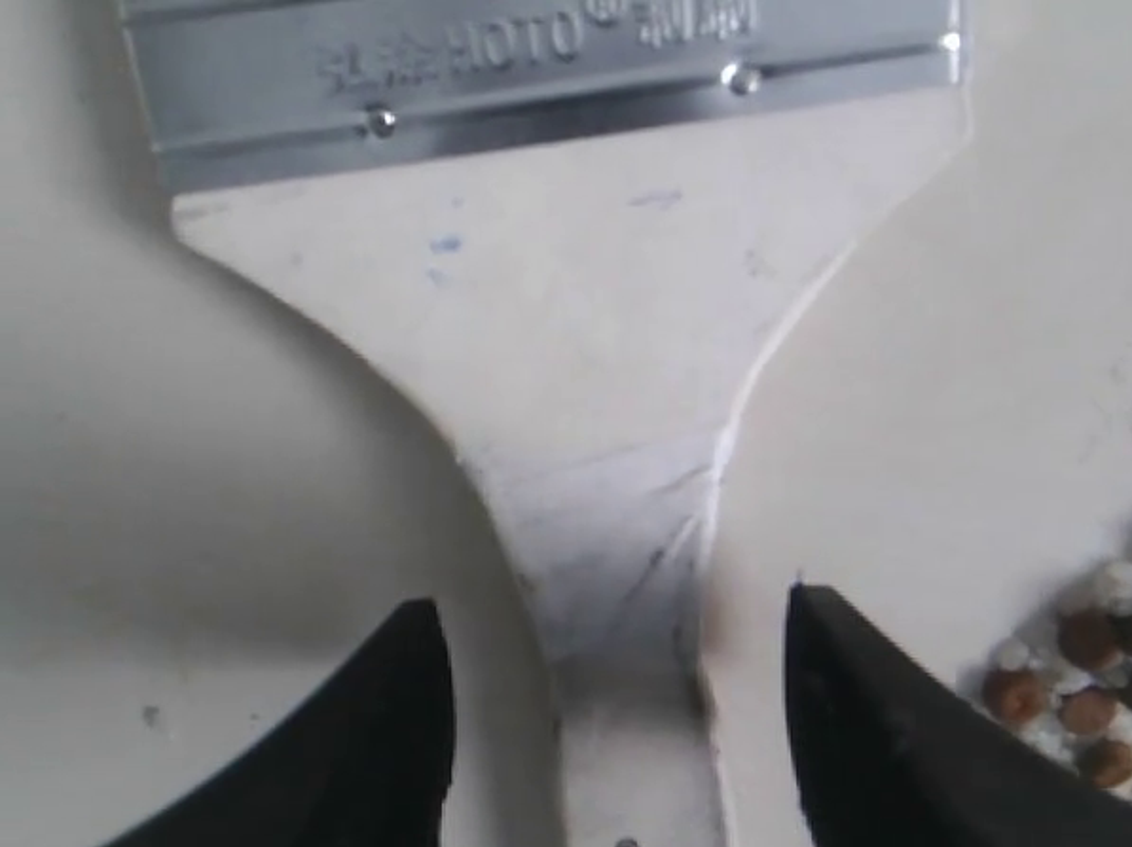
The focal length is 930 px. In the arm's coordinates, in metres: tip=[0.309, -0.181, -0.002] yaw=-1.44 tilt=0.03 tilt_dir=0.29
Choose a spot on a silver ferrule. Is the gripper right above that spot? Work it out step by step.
Silver ferrule: pixel (548, 78)
Where the gripper would land: (616, 651)
Gap right in the image ≈ -0.008 m
Gap up in the image ≈ 0.070 m
Image right, in the arm's axes = (cos(yaw), sin(yaw)) = (cos(-1.44), sin(-1.44)) = (0.130, -0.991)
Image up, in the arm's axes = (-sin(yaw), cos(yaw)) = (0.991, 0.130)
Move = gap right * image right + gap up * image up = -0.008 * (0.130, -0.991) + 0.070 * (0.991, 0.130) = (0.068, 0.017) m
Target = tip + move = (0.309, -0.181) + (0.068, 0.017) = (0.377, -0.164) m
Distance to move = sqrt(0.068^2 + 0.017^2) = 0.070 m
Lined up (within 0.02 m)? 0.070 >= 0.02, so no
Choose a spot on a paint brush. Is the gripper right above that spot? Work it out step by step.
Paint brush: pixel (569, 342)
Where the gripper would land: (616, 651)
Gap right in the image ≈ -0.006 m
Gap up in the image ≈ 0.040 m
Image right, in the arm's axes = (cos(yaw), sin(yaw)) = (cos(-1.44), sin(-1.44)) = (0.130, -0.991)
Image up, in the arm's axes = (-sin(yaw), cos(yaw)) = (0.991, 0.130)
Move = gap right * image right + gap up * image up = -0.006 * (0.130, -0.991) + 0.040 * (0.991, 0.130) = (0.039, 0.011) m
Target = tip + move = (0.309, -0.181) + (0.039, 0.011) = (0.348, -0.170) m
Distance to move = sqrt(0.039^2 + 0.011^2) = 0.041 m
Lined up (within 0.02 m)? 0.041 >= 0.02, so no
